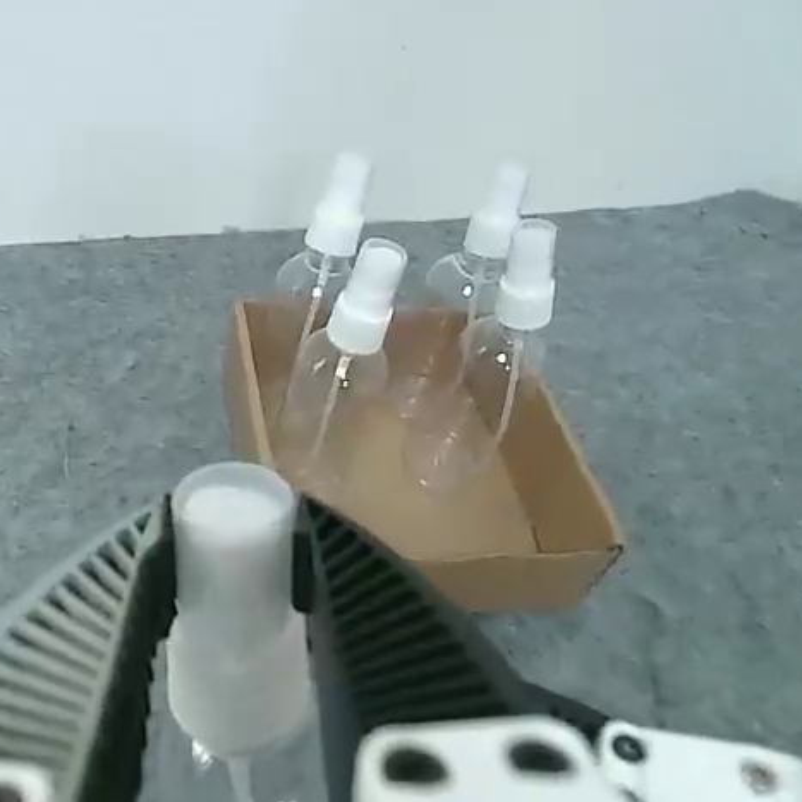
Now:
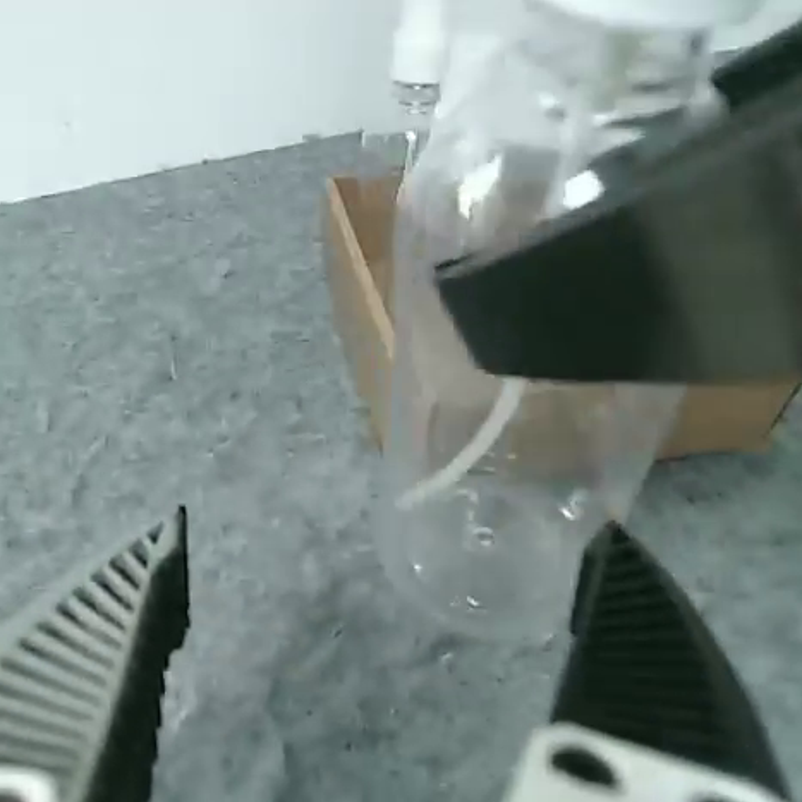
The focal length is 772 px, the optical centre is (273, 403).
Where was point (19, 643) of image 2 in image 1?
on the gripper
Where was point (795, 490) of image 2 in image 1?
[593, 660]
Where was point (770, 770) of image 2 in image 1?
on the gripper
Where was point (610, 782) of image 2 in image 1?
on the gripper
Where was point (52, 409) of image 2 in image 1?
out of view
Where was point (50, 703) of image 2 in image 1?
on the gripper
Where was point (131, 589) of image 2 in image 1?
on the gripper
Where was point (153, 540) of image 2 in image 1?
on the gripper
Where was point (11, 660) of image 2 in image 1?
on the gripper
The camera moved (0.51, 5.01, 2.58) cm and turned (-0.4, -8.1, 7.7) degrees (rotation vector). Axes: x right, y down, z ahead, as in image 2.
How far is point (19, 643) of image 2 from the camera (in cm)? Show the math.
In image 1: it moves with the camera, so can't triangulate
Depth by eye ~ 9.3 cm
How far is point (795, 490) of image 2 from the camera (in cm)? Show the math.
In image 1: (593, 660)
Lens distortion: small
With the camera's turn undone = (593, 660) rotated by (0.4, 8.1, -7.7) degrees = (763, 617)
Parallax in y = 617 - 490 = 127 px
Pixels from centre = 617 - 403 = 214 px
Depth = (focal length * move down - pixels from centre * move ahead) / parallax = (772 * 5.01 - 214 * 2.58) / 127 = (3867.72 - 552.12) / 127 = 3315.6 / 127 = 26.1 cm
